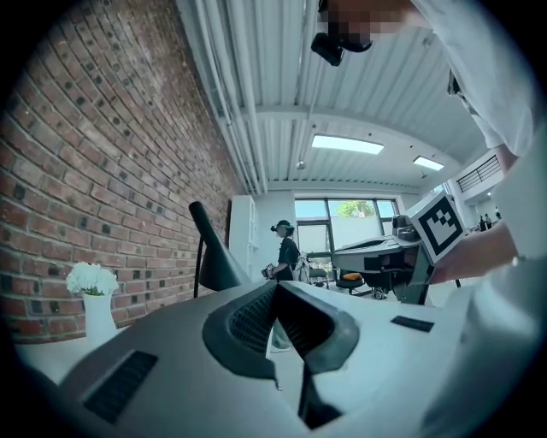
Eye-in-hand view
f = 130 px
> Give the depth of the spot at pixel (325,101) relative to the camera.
1.285 meters.
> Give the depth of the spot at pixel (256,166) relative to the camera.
2.245 meters.
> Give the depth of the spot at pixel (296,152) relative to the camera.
2.241 meters.
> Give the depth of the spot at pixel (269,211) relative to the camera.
2.976 meters.
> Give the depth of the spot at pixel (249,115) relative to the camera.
1.180 meters.
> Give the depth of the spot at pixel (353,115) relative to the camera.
1.341 meters.
